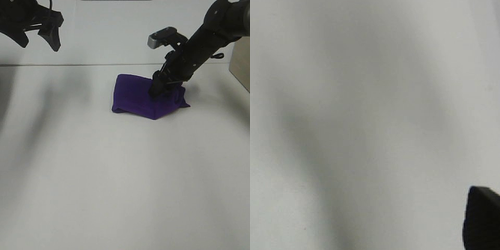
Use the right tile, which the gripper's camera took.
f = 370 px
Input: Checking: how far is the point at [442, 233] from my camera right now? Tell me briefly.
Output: Close to 29.4 cm.
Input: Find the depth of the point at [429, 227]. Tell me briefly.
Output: 29.3 cm or so.
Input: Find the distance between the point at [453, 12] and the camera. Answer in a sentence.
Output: I'd estimate 29.4 cm.
